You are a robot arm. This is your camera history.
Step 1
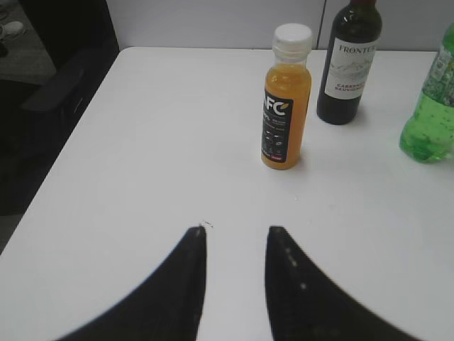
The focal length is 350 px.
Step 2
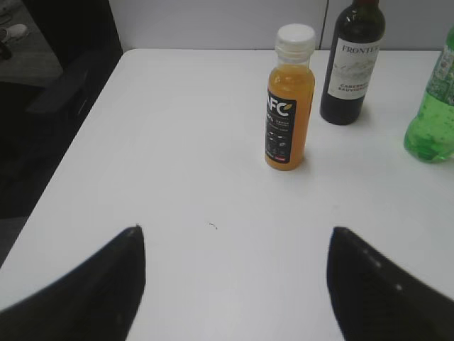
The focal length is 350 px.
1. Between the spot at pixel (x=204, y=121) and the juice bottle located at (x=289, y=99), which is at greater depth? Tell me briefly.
The spot at pixel (x=204, y=121) lies farther out.
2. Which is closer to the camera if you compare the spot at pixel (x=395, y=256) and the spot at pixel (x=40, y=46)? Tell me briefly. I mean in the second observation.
Looks like the spot at pixel (x=395, y=256).
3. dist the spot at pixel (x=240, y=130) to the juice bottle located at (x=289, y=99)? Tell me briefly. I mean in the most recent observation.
Around 15.7 cm, point to point.
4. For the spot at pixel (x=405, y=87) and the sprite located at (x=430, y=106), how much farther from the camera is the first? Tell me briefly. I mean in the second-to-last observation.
Depth difference is 18.8 cm.
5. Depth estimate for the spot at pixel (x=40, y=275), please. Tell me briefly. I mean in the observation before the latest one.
36.8 cm.
